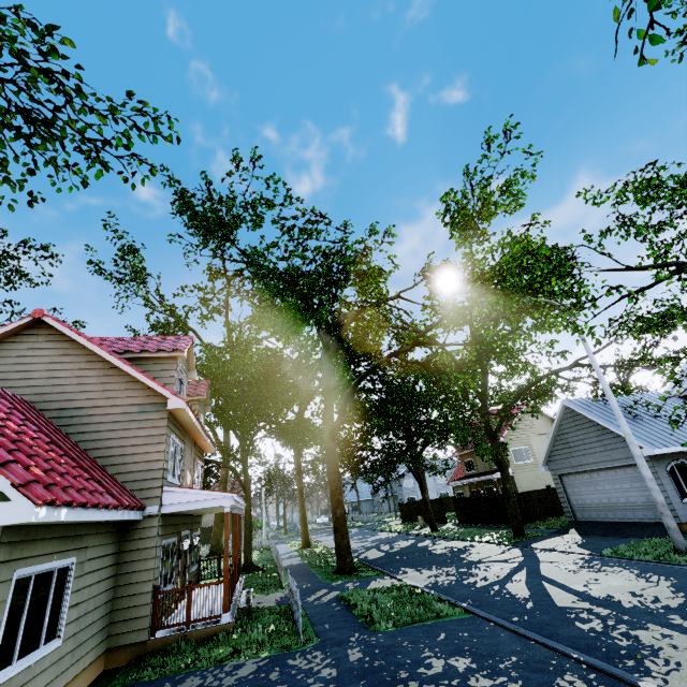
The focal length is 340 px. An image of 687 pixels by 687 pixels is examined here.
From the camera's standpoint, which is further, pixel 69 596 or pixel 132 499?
pixel 132 499

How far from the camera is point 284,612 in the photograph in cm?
1053

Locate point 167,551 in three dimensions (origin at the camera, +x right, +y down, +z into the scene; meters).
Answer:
(-5.40, 6.39, 10.56)

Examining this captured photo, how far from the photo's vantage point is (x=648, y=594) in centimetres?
855

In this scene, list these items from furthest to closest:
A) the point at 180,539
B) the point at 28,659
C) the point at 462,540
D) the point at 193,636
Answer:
the point at 462,540 → the point at 180,539 → the point at 193,636 → the point at 28,659

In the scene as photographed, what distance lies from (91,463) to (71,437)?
1558 mm

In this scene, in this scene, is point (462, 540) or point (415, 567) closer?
point (415, 567)

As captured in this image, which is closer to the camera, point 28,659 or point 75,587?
point 28,659

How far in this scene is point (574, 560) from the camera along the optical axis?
12812 mm

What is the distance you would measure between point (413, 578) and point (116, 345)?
1433cm

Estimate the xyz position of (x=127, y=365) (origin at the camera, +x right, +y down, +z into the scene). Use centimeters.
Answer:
(-686, 70, 1089)

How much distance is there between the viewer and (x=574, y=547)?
48.7 feet

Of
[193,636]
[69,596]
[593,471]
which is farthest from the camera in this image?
[593,471]

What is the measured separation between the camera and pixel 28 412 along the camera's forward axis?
8859mm

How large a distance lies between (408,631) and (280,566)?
9.33 meters

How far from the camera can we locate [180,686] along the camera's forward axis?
6.58 m

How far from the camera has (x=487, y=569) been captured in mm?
13336

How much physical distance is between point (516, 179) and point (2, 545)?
60.9 ft

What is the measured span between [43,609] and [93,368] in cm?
682

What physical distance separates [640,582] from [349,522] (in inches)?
2250

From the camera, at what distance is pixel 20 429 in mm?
6918

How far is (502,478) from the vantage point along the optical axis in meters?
20.6

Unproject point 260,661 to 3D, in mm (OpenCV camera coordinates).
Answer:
(-1769, 6768, 7305)
